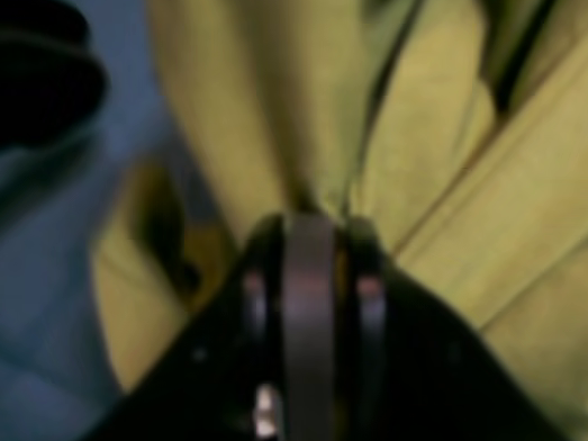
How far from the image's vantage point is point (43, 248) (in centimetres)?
30.9

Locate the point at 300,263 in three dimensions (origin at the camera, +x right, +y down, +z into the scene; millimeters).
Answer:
(1, 7, 96)

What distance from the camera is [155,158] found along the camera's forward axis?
294mm

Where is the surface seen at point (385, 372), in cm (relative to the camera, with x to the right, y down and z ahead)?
(1.3, 2.2, 8.8)

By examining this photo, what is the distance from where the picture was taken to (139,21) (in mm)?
329

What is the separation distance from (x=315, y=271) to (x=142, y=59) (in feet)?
0.83

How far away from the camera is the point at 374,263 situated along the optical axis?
95 millimetres

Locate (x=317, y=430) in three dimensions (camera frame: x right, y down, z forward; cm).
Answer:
(0.4, 3.3, 9.4)

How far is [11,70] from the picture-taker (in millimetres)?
239

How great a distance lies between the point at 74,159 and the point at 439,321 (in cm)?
27.3

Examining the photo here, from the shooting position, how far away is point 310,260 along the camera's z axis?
9.6cm

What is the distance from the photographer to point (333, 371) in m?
0.09

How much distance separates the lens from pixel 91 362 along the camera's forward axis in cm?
27.4

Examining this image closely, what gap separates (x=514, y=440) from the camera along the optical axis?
6.3 cm
